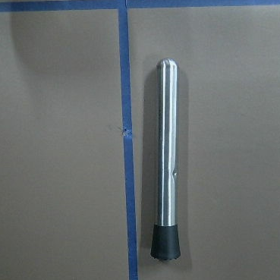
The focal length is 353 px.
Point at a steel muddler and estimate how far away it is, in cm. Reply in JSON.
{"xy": [167, 162], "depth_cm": 36.6}
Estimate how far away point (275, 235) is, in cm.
39.6
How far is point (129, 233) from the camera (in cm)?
38.9
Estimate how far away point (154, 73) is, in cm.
37.4
